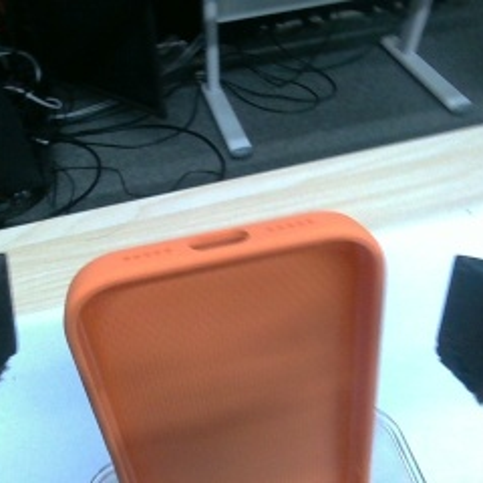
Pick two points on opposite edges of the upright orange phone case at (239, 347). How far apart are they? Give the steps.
Physical span ≈ 7.7 cm
Opposite edges: (71, 347), (379, 347)
Span in pixels = 379 − 71 = 308 px
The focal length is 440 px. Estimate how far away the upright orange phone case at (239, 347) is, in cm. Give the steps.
Depth = focal length × physical span / span in pixels = 440 × 7.7 / 308 = 11.0 cm
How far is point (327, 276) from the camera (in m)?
0.105
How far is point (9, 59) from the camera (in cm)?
136.7
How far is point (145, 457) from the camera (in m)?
0.126
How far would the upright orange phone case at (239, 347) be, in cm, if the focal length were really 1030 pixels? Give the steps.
Depth = focal length × physical span / span in pixels = 1030 × 7.7 / 308 = 25.8 cm
